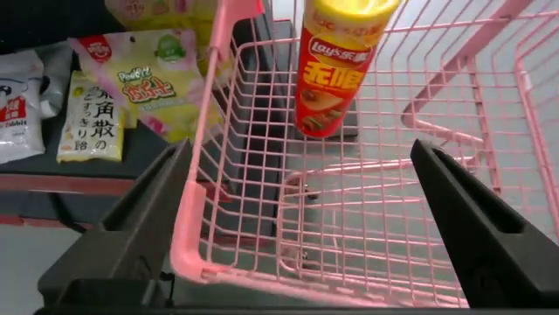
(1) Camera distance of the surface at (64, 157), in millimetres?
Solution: 519
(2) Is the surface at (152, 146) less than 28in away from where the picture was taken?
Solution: yes
